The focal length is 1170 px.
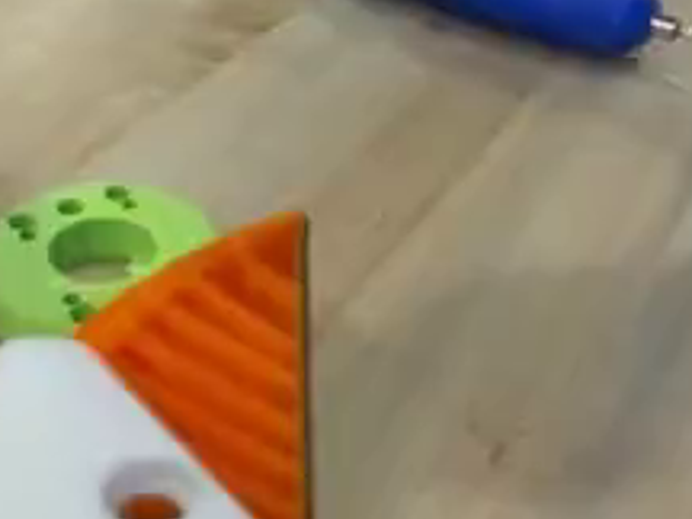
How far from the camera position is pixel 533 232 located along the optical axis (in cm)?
48.4

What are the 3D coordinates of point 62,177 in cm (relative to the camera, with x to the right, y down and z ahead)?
(-11.9, -3.4, 48.5)

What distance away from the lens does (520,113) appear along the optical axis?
558mm

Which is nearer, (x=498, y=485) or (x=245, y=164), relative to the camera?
(x=498, y=485)

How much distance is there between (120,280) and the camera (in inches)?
16.81

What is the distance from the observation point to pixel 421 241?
0.472 metres

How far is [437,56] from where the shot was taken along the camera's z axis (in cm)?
59.4

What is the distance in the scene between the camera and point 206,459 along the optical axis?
14.3 centimetres

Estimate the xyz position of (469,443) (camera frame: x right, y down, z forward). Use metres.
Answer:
(0.040, 0.060, 0.389)

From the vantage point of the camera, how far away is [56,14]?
1.966ft

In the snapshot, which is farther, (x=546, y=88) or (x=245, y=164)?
(x=546, y=88)

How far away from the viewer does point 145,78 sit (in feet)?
1.817

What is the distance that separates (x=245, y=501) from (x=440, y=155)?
39.7 cm

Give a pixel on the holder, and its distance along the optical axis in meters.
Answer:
[24, 286], 0.400 meters

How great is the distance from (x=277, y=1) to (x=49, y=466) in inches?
20.49

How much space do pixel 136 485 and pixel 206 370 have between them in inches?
0.97

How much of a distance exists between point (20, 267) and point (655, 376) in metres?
0.228

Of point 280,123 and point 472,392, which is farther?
point 280,123
